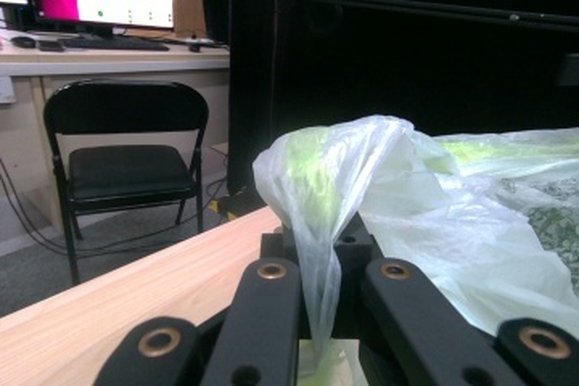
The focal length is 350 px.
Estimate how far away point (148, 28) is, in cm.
173.7
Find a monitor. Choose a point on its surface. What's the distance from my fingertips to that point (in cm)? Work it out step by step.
Where the fingertips would meet: pixel (310, 216), depth: about 11.4 cm
Monitor: pixel (98, 15), depth: about 155.5 cm
Ahead = object depth - fingertip depth = 155.5 - 11.4 = 144.1 cm
Right of the fingertips: about -82.5 cm
Down from the fingertips: about -80.6 cm
Total distance = sqrt(ahead^2 + right^2 + down^2) = sqrt(144.1^2 + (-82.5)^2 + (-80.6)^2) = 184.6 cm
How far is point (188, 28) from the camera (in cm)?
212.8
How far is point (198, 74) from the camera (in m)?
1.706
